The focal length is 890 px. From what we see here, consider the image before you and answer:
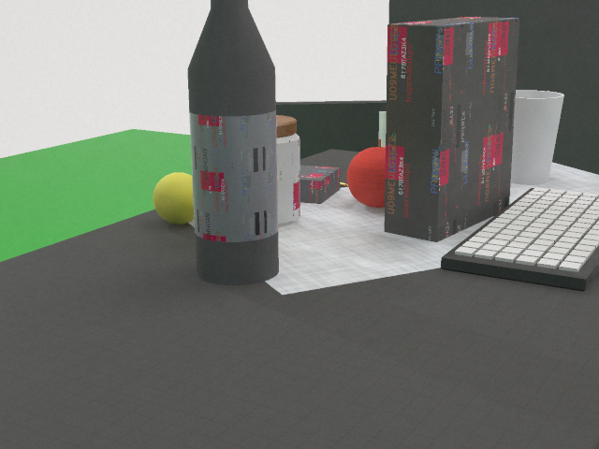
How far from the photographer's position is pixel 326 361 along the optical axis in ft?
2.067

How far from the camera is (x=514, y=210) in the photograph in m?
0.959

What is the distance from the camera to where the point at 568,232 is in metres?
0.873

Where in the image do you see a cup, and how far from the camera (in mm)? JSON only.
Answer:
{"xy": [534, 136], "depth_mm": 1115}

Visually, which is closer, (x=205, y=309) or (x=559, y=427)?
(x=559, y=427)

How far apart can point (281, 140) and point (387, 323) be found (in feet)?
0.993

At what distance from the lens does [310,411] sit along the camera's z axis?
0.559 m

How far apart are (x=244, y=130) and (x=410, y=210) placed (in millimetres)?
238

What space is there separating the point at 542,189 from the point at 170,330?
0.540 meters

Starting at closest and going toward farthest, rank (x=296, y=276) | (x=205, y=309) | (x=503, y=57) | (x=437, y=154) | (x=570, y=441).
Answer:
(x=570, y=441) < (x=205, y=309) < (x=296, y=276) < (x=437, y=154) < (x=503, y=57)

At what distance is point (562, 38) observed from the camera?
4.528 ft

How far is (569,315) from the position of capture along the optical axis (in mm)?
709

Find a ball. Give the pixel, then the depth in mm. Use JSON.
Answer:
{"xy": [174, 198], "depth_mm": 946}

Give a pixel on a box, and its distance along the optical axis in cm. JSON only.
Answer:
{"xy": [448, 123], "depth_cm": 88.1}

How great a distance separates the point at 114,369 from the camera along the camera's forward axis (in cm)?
62.0

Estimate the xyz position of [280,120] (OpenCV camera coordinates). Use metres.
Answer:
(-0.021, -0.112, 0.954)

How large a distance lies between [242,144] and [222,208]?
5.9cm

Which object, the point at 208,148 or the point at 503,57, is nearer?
the point at 208,148

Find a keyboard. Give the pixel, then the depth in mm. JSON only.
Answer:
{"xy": [535, 241], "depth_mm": 844}

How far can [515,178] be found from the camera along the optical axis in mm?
1144

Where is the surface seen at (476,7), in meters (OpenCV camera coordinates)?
(0.287, -0.351, 1.440)
